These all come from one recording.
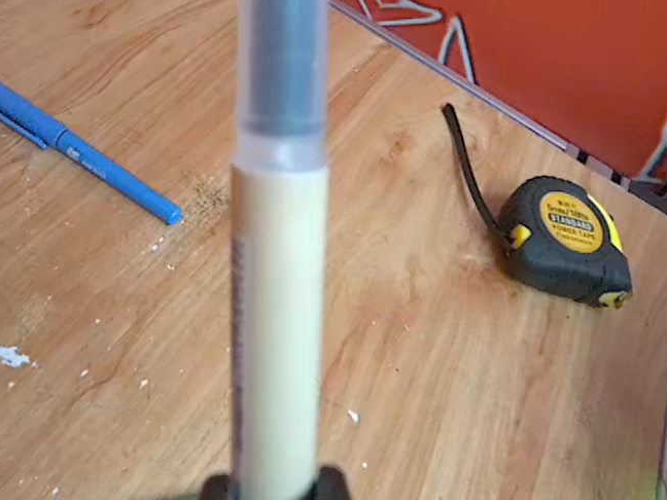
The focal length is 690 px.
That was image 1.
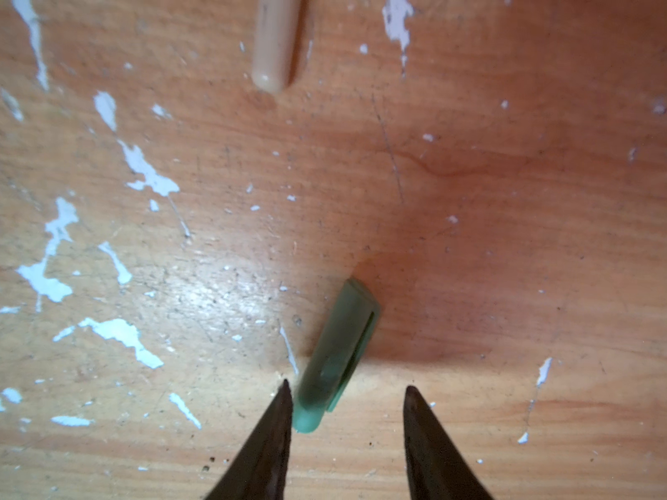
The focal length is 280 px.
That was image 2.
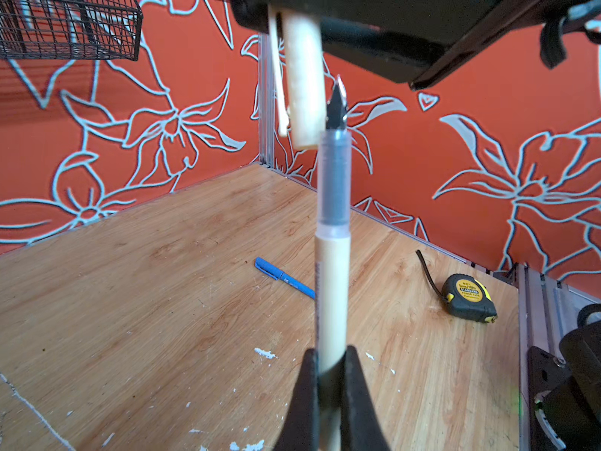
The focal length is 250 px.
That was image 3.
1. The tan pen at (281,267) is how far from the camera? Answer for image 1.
Approx. 0.081m
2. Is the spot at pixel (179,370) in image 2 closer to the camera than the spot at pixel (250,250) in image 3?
Yep
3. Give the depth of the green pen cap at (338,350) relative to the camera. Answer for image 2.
Approx. 0.099m
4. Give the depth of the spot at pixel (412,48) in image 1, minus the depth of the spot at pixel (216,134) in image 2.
0.534m
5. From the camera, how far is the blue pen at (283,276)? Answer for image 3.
Approx. 0.429m
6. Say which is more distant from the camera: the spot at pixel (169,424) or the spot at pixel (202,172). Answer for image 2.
The spot at pixel (169,424)
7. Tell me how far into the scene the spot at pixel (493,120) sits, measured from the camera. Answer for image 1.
Approx. 0.541m
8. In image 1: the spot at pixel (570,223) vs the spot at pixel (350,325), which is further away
The spot at pixel (570,223)
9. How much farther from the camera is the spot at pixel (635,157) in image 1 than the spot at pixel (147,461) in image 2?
0.497m
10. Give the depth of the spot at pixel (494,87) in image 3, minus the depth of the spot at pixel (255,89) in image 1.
0.343m
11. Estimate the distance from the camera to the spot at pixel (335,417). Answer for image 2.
Approx. 0.121m
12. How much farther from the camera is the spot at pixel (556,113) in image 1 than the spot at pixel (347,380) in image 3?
0.554m
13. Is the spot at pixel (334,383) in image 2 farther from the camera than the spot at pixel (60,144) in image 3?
Nope
